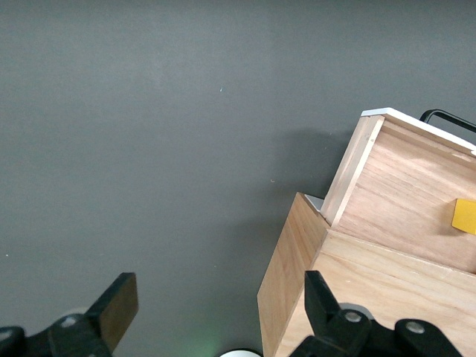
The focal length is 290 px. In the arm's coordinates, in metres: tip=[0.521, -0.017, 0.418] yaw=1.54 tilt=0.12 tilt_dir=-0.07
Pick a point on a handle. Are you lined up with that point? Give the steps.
Handle: pixel (440, 113)
Going straight down, the gripper lands at: (236, 169)
Offset right in the picture ≈ 0.306 m
Offset up in the picture ≈ 0.100 m
Picture right, in the arm's axes = (cos(yaw), sin(yaw)) = (cos(1.54), sin(1.54)) = (0.031, 1.000)
Picture up, in the arm's axes = (-sin(yaw), cos(yaw)) = (-1.000, 0.031)
Move = offset right * picture right + offset up * picture up = 0.306 * (0.031, 1.000) + 0.100 * (-1.000, 0.031) = (-0.091, 0.309) m
Goal = tip + move = (0.521, -0.017) + (-0.091, 0.309) = (0.430, 0.292) m
Distance to move = sqrt((-0.091)^2 + 0.309^2) = 0.322 m
Lined up (within 0.02 m)? 0.322 >= 0.02, so no
